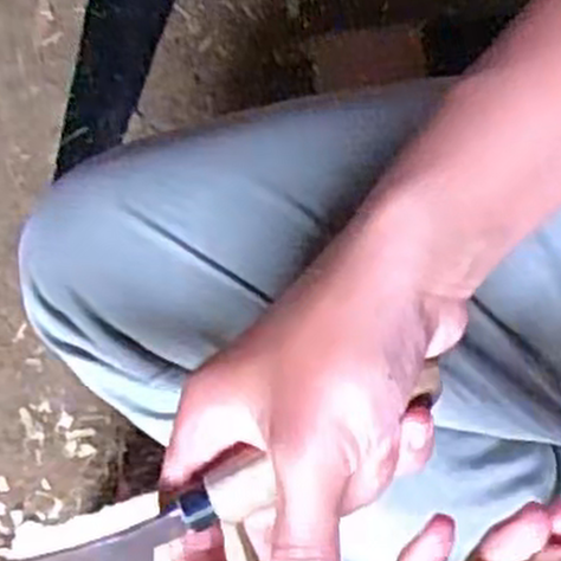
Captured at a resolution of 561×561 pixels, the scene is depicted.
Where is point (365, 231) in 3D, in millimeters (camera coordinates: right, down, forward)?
(27, -16, 302)

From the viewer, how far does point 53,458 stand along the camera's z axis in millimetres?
667

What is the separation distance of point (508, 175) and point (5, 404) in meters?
0.469

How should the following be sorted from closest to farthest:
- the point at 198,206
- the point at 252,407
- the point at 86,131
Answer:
the point at 252,407 → the point at 198,206 → the point at 86,131

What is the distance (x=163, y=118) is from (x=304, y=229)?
0.332m

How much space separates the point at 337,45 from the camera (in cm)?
74.7

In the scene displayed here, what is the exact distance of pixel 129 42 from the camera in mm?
732

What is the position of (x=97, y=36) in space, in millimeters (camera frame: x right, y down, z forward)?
(-146, -194, 737)

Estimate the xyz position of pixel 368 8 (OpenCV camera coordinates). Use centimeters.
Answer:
(7.2, -22.2, 74.6)

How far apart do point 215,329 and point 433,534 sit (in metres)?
0.149

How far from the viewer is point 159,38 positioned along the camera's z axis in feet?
2.402

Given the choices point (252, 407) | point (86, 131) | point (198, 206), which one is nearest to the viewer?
point (252, 407)

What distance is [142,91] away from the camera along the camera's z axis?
0.727 m

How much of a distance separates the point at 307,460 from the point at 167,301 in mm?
155

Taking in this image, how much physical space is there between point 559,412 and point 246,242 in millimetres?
165

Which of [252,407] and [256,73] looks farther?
[256,73]

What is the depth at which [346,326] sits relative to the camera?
301 mm

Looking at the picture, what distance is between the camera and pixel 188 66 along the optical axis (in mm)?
737

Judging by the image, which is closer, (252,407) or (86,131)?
(252,407)

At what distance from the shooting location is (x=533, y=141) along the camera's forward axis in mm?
309

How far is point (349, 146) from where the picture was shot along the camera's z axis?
0.434 metres
